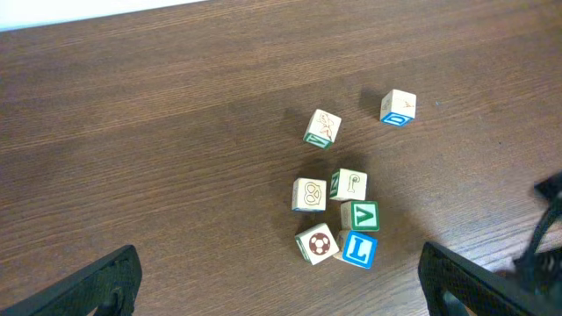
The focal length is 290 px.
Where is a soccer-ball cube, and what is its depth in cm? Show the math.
Pixel: (317, 243)
Edges: (301, 252), (333, 236)
Size in the image = √((333 - 301)² + (252 - 236)²) = 36 px
Real size ≈ 3.6 cm
Depth = focal length × real size / size in the image = 290 × 3.6 / 36 = 29.0 cm
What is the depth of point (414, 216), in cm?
33.3
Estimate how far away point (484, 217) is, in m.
0.344
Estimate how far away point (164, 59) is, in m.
0.341
